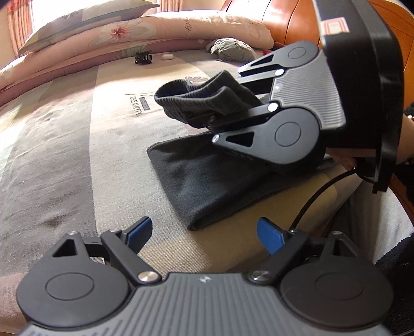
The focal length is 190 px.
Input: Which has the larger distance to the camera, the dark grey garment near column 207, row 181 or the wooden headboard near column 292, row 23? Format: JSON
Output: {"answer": "wooden headboard"}
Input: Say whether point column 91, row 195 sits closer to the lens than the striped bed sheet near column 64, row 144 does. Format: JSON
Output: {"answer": true}
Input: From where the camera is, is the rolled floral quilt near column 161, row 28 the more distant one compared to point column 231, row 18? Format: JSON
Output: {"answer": false}
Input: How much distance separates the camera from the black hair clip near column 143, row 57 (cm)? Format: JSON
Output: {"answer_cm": 63.4}
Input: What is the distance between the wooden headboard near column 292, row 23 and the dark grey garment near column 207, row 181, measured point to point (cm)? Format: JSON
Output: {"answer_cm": 126.8}
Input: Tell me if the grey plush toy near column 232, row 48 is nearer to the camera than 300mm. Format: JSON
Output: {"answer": false}
